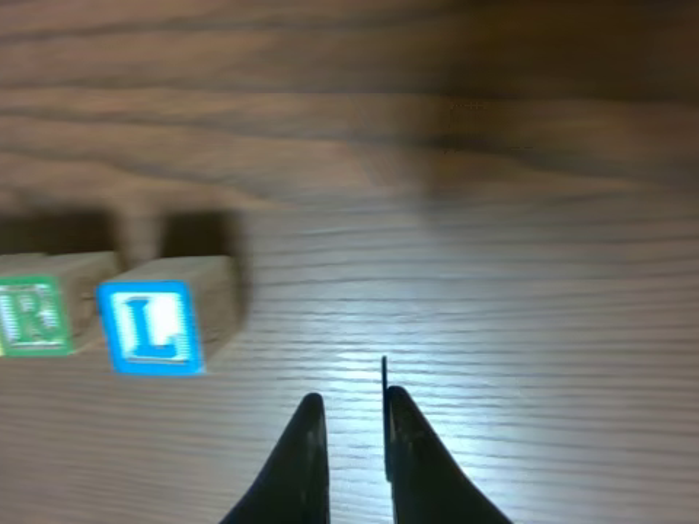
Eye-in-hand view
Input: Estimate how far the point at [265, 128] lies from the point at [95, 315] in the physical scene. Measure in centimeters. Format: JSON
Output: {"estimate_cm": 8.6}
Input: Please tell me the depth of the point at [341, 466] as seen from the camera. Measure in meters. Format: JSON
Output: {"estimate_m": 0.174}
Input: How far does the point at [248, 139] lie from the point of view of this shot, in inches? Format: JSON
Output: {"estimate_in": 6.0}
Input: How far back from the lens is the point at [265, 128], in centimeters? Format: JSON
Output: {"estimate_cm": 15.0}
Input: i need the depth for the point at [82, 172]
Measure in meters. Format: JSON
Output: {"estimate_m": 0.168}
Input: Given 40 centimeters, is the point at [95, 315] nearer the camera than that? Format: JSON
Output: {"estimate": true}
